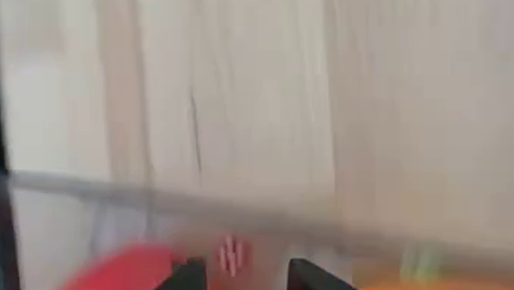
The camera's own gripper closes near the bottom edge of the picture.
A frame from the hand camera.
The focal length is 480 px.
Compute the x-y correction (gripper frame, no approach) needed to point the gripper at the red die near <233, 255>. right by 0.1 inches, down by 2.3 inches
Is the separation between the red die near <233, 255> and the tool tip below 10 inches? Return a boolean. true
